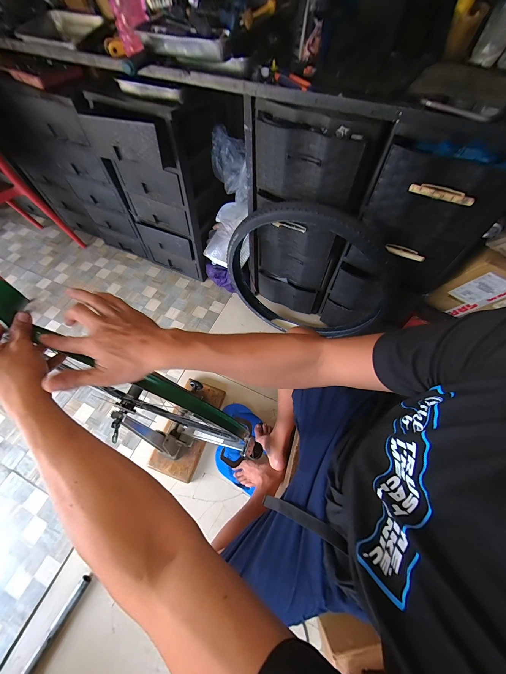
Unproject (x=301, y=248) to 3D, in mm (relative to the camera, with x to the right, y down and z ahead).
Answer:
(183, -338, 963)

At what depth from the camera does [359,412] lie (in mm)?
525

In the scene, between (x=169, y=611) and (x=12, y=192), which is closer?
(x=169, y=611)

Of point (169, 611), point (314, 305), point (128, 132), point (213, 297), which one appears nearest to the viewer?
point (169, 611)

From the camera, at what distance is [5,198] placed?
129.5cm

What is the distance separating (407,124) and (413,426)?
67.3cm

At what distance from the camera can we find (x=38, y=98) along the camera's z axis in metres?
0.91

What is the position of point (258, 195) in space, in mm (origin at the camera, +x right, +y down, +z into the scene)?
(20, -485, 866)

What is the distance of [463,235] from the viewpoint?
2.239ft

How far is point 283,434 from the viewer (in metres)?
0.86

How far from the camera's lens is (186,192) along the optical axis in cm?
103.2

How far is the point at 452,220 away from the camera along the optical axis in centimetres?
64.3

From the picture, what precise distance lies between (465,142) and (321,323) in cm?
84.1

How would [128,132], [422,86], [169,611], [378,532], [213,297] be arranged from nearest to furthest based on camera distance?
[169,611], [378,532], [422,86], [128,132], [213,297]

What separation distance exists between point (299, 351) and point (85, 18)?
1.28 m

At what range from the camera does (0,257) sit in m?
1.57

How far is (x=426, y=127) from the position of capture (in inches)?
22.20

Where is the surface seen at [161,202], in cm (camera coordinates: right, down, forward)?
(-39.9, -58.9, 110.6)

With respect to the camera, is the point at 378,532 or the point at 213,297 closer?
the point at 378,532

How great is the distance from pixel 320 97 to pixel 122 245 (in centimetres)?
135.9

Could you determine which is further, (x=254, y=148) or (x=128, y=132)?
(x=128, y=132)

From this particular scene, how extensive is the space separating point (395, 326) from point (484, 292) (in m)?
0.31

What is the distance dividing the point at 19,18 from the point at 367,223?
63.42 inches
